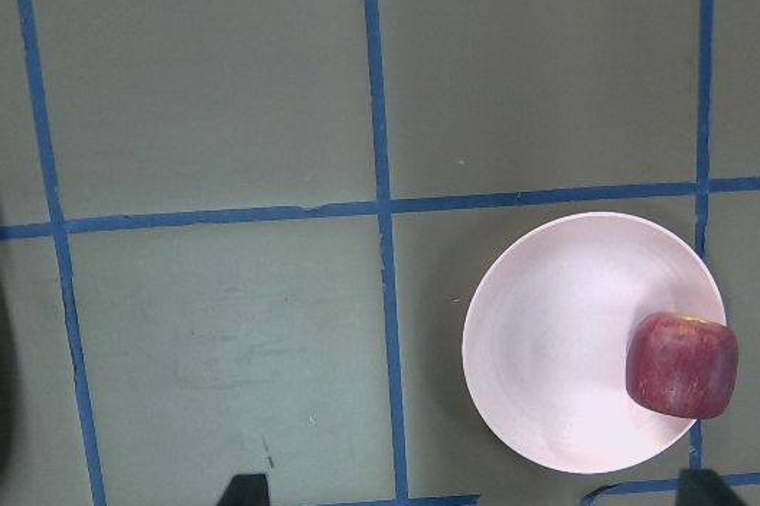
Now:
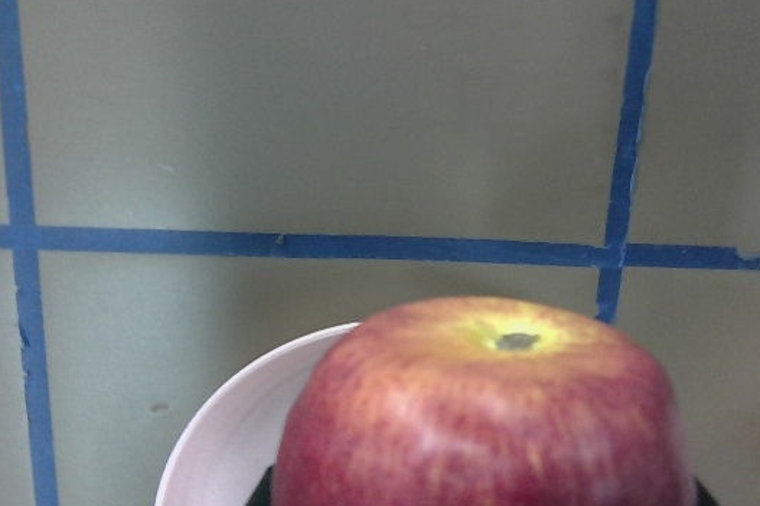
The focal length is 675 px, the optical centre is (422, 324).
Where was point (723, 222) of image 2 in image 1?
out of view
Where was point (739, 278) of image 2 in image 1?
out of view
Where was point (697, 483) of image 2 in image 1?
on the gripper
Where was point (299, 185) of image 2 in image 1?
[530, 164]
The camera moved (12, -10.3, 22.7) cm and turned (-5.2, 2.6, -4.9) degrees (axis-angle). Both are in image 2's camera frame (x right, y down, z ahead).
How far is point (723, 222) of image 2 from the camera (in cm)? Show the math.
In image 1: out of view, so can't triangulate
Estimated depth: about 27.7 cm
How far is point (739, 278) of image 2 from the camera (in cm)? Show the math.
In image 1: out of view, so can't triangulate
Estimated depth: about 28.3 cm
